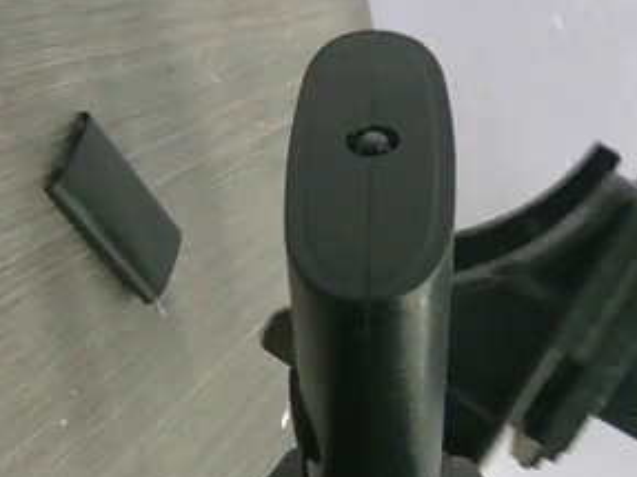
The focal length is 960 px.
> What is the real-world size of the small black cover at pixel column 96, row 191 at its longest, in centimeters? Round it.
6
